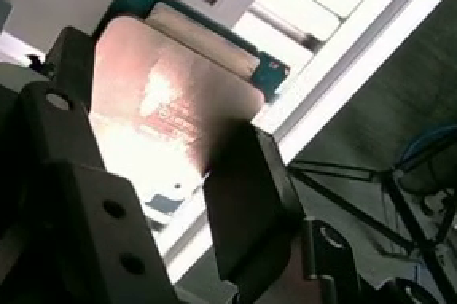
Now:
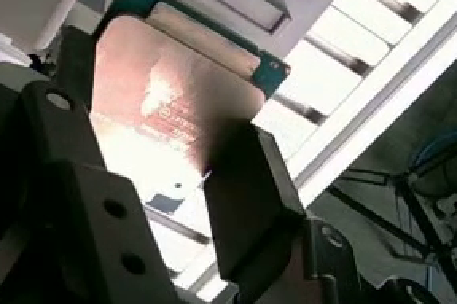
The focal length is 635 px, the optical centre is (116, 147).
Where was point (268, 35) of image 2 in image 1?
[209, 6]
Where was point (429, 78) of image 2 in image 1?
[382, 54]
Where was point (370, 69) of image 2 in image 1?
[320, 44]
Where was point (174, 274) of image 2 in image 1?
hidden
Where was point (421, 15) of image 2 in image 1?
out of view
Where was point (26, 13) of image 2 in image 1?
out of view
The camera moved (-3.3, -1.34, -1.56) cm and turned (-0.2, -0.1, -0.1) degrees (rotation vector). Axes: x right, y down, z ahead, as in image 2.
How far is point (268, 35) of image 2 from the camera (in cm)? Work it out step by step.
In image 1: (209, 6)
Lens distortion: small
Without the rotation = (209, 6) rotated by (0.2, 0.1, 0.1) degrees = (210, 4)
Parallax in x = 210 - 268 = -58 px
Pixels from centre = 210 - 116 = 94 px
Depth = (focal length * move right - pixels from centre * move ahead) / parallax = (635 * (-3.3) - 94 * (-1.56)) / (-58) = (-2095.5 - (-146.64)) / (-58) = -1948.86 / (-58) = 33.6 cm
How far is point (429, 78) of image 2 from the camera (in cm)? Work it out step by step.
In image 1: (382, 54)
Lens distortion: small
Without the rotation = (382, 54) rotated by (0.2, 0.1, 0.1) degrees = (384, 52)
Parallax in x = 384 - 429 = -45 px
Pixels from centre = 384 - 116 = 268 px
Depth = (focal length * move right - pixels from centre * move ahead) / parallax = (635 * (-3.3) - 268 * (-1.56)) / (-45) = (-2095.5 - (-418.08)) / (-45) = -1677.42 / (-45) = 37.3 cm
